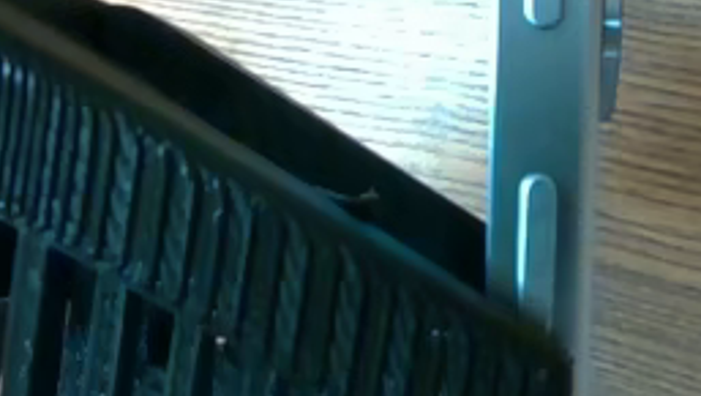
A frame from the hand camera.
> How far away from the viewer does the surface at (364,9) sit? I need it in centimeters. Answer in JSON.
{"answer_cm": 24.0}
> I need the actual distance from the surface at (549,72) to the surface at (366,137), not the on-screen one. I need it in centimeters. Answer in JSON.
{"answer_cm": 16.7}
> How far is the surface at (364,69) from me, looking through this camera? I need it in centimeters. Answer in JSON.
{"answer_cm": 23.8}
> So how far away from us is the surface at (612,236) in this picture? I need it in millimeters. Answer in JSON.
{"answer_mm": 189}
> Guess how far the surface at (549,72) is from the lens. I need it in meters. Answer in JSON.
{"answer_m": 0.068}
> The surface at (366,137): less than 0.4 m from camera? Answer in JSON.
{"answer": true}
